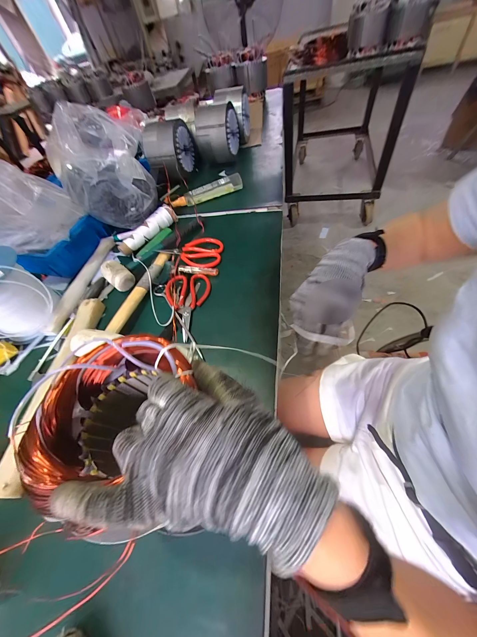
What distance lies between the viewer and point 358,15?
989mm

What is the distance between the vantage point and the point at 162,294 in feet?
1.62

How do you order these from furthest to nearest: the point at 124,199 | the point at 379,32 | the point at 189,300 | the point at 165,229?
the point at 379,32
the point at 165,229
the point at 124,199
the point at 189,300

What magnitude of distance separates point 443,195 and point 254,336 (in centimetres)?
209.5

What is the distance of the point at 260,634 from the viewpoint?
0.765 ft

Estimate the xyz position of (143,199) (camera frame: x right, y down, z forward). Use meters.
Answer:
(-0.225, -0.281, 0.541)

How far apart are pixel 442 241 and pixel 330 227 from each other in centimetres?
138.3

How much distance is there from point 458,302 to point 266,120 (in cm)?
118.9

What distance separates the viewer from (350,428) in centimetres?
45.1

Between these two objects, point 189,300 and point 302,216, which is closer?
point 189,300

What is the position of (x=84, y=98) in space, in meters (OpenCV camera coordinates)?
(-0.958, -1.365, 1.420)

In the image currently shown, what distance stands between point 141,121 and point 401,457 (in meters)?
1.09

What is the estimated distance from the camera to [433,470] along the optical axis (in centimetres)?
29.8

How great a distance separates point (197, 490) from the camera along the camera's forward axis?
0.417 ft

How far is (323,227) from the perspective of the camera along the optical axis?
1.59 m

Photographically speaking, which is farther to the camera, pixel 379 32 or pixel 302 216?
pixel 302 216

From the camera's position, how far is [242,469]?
0.13 m

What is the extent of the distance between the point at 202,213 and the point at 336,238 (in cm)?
119.1

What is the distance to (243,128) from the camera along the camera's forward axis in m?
0.85

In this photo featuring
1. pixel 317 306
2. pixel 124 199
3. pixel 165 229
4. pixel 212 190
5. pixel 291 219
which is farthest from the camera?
pixel 291 219

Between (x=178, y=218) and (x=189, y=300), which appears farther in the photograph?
(x=178, y=218)

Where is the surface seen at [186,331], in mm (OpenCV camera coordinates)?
(-95, 24, 418)

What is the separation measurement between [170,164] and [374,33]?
116.1 cm
